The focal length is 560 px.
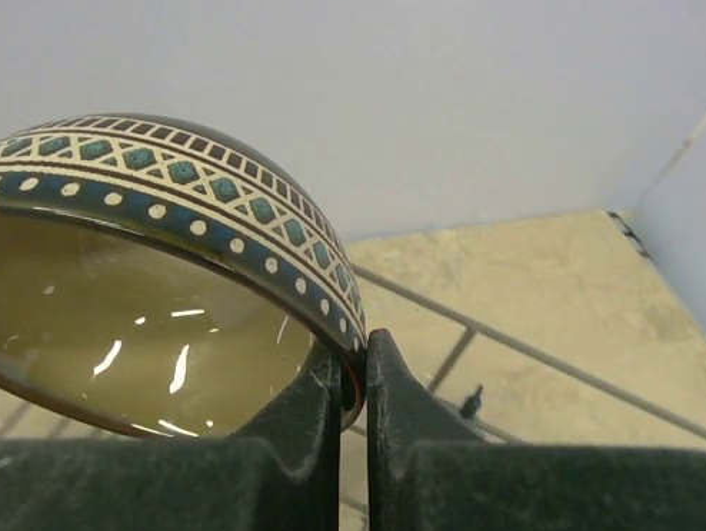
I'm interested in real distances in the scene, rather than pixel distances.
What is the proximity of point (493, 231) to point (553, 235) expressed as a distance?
67mm

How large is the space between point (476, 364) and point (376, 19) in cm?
26.8

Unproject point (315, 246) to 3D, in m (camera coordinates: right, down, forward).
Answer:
(-0.008, -0.004, 0.120)

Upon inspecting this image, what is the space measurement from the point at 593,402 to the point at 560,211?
0.742 feet

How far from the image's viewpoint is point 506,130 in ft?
1.580

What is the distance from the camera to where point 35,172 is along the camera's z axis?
0.320 ft

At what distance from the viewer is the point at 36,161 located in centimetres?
10.0

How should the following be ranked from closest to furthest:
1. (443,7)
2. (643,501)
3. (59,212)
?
1. (643,501)
2. (59,212)
3. (443,7)

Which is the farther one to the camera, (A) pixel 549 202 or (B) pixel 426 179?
(A) pixel 549 202

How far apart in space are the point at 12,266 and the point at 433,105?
1.137 feet

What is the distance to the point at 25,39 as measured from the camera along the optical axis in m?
0.305

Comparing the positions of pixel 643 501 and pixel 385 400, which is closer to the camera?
pixel 643 501

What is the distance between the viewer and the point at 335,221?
1.608ft

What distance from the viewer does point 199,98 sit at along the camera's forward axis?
0.364 m

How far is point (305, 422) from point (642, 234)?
0.654 meters

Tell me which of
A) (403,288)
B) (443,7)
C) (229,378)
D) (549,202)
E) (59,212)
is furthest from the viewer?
(549,202)

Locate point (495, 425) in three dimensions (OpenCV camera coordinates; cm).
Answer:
(10.8, 12.2, 42.1)

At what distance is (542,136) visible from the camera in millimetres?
501

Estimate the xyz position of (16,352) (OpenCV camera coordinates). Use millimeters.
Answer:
(-93, 24, 153)

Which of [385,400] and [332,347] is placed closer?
[385,400]

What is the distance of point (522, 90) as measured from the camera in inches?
17.84

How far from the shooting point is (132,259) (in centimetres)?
16.3

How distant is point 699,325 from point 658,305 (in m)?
0.078
